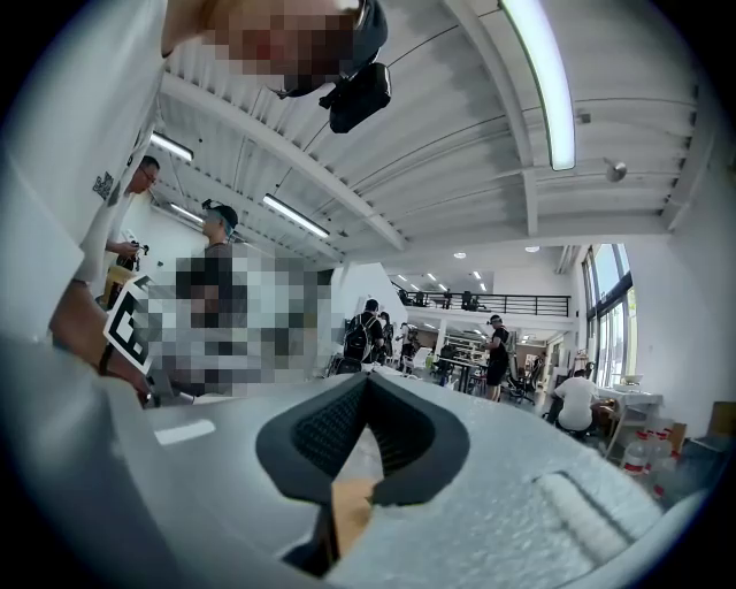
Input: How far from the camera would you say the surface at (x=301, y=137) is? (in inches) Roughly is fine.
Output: Somewhere near 55 in.
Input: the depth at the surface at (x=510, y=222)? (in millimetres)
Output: About 1681 mm from the camera.
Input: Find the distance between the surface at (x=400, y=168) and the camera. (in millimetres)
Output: It's roughly 1546 mm from the lens.
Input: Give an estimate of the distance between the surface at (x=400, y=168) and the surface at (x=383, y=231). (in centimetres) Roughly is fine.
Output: I get 101 cm.
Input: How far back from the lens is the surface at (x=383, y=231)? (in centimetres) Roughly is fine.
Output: The depth is 247 cm.
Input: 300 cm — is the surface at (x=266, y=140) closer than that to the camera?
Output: yes
